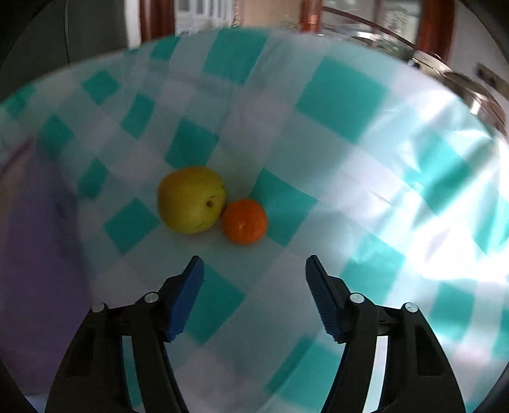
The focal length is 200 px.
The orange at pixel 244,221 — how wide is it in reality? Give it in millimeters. About 40 mm
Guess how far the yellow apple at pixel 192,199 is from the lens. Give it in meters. About 0.149 m
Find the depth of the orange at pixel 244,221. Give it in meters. About 0.160 m
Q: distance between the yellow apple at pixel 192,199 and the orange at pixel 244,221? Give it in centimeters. About 4.5 cm
